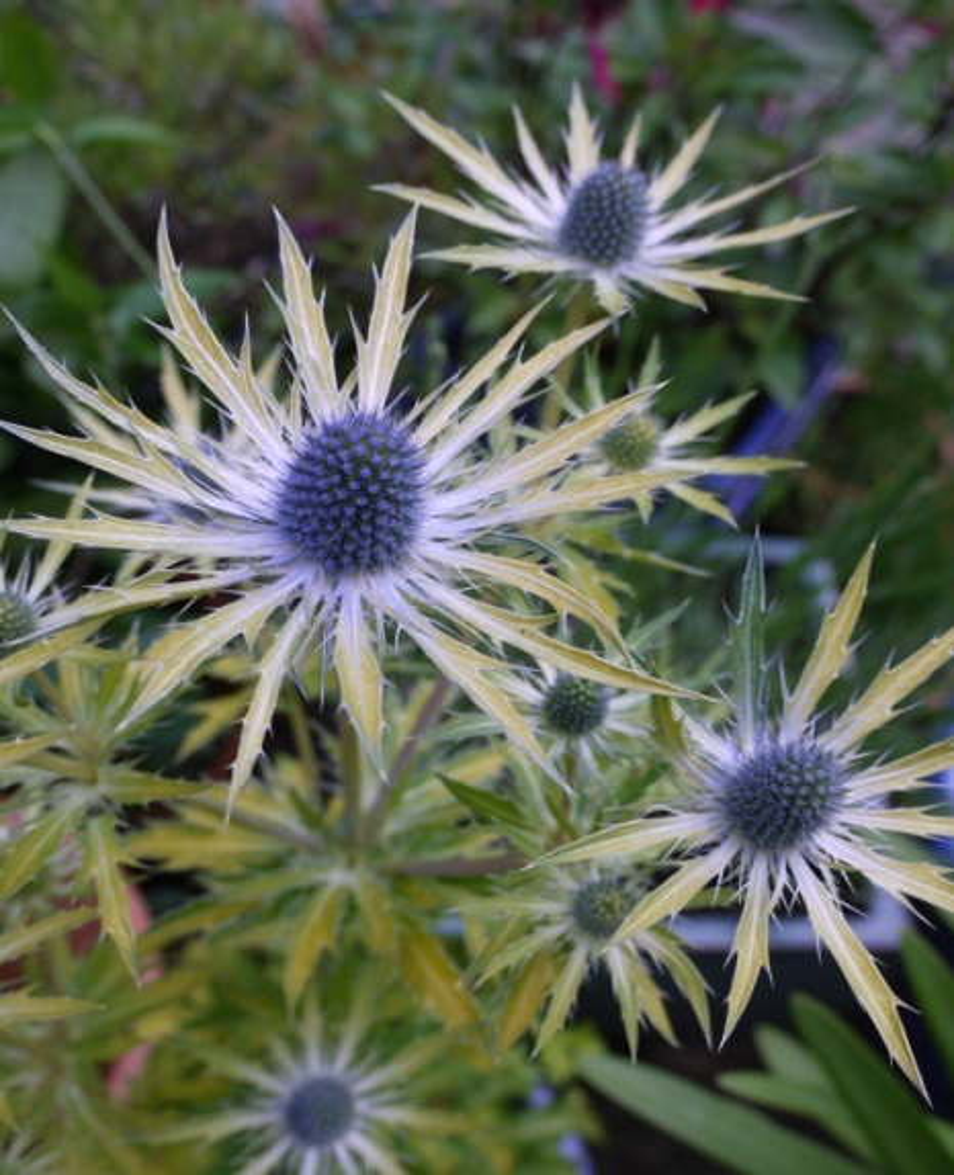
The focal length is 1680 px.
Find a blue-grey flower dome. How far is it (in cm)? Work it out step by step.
Location: (353, 496)
Opposite edges: (328, 574), (379, 414)
Size in the image = sqrt((379 - 328)**2 + (574 - 414)**2) = 168 px
Actual size ~ 2.3 cm
Distance = focal length * actual size / size in the image = 1680 * 2.3 / 168 = 23.0 cm
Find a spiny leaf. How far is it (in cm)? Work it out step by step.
Location: (750, 649)
Opposite edges: (746, 746), (756, 537)
Size in the image = sqrt((756 - 746)**2 + (746 - 537)**2) = 209 px
Actual size ~ 2.8 cm
Distance = focal length * actual size / size in the image = 1680 * 2.8 / 209 = 22.5 cm
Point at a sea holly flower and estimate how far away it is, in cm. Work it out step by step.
Location: (598, 213)
Opposite edges: (385, 185), (844, 213)
Size in the image = sqrt((844 - 385)**2 + (213 - 185)**2) = 460 px
Actual size ~ 7.3 cm
Distance = focal length * actual size / size in the image = 1680 * 7.3 / 460 = 26.7 cm
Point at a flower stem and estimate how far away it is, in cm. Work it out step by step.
Location: (410, 746)
Opposite edges: (371, 825), (445, 678)
Size in the image = sqrt((445 - 371)**2 + (825 - 678)**2) = 165 px
Actual size ~ 2.6 cm
Distance = focal length * actual size / size in the image = 1680 * 2.6 / 165 = 26.5 cm
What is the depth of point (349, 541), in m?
0.226
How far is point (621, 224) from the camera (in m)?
0.269
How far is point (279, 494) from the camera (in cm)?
23.2
